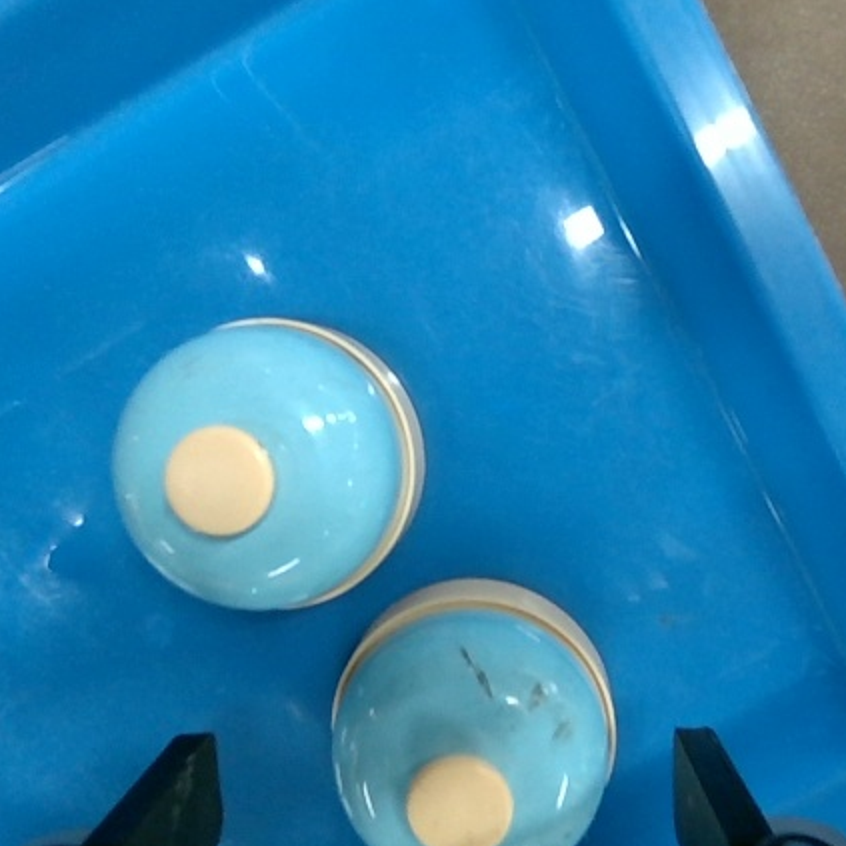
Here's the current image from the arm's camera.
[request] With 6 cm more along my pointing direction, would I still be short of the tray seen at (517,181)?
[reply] no
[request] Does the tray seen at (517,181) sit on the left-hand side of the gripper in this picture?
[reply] no
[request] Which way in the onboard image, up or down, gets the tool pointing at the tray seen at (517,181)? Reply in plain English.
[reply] Up, in the camera frame.
